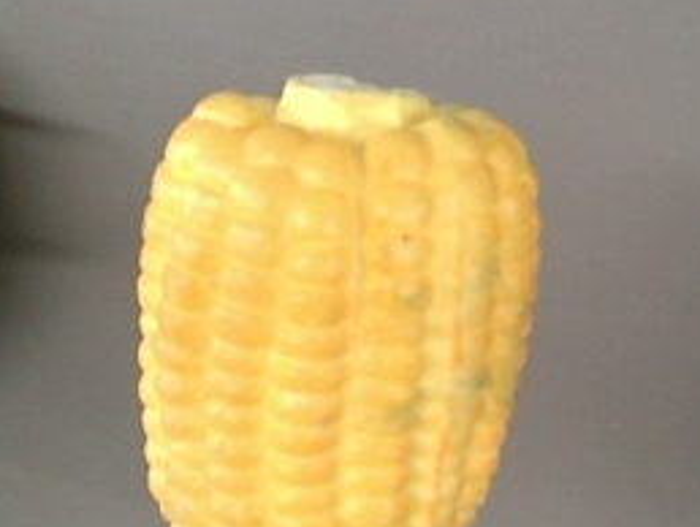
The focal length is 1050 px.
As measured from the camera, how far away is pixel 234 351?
11.8 cm

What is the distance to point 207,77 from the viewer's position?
1.643ft

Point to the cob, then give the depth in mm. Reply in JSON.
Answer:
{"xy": [337, 343], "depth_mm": 115}

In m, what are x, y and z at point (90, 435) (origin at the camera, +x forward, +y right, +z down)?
(0.573, -0.138, 0.092)

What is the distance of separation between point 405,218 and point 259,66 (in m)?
0.39

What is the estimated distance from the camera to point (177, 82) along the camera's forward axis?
506 millimetres

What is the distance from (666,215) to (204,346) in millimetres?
374

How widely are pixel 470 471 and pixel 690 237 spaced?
0.36m

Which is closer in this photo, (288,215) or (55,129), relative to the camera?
(288,215)

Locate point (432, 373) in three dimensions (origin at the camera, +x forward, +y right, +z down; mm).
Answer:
(118, 9, 12)

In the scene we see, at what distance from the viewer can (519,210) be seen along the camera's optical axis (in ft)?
0.39

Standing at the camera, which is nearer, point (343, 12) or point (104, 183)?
point (343, 12)

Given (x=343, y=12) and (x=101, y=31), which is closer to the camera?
(x=343, y=12)

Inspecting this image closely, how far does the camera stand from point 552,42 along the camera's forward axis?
17.80 inches

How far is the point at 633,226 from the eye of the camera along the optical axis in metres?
0.46

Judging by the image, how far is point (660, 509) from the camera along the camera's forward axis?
1.622 ft

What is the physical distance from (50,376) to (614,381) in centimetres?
29.4

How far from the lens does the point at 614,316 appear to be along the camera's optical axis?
1.564ft
